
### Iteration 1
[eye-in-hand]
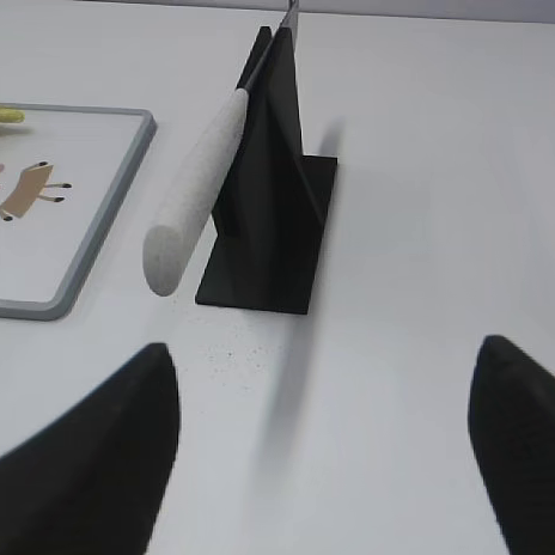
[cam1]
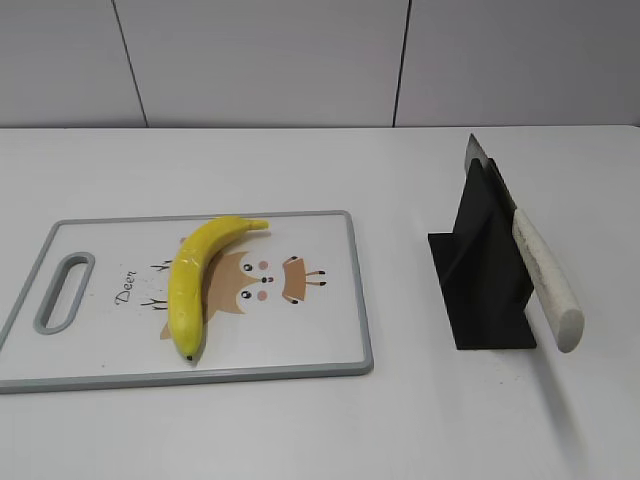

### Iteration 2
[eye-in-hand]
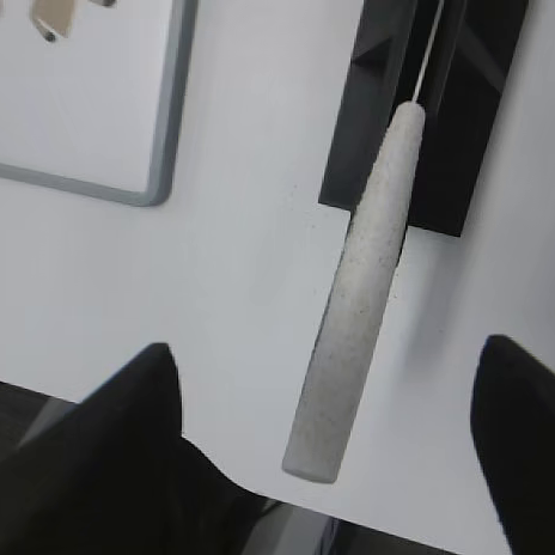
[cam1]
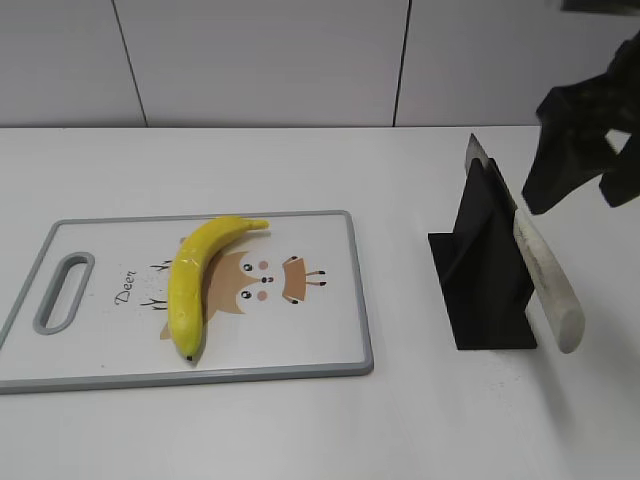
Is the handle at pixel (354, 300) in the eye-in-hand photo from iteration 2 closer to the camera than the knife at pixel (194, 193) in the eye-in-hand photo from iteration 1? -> Yes
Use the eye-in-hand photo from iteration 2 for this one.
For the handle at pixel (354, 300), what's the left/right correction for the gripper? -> Right by 0.9 cm
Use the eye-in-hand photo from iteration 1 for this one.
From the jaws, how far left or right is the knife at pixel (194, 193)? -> Left by 5.7 cm
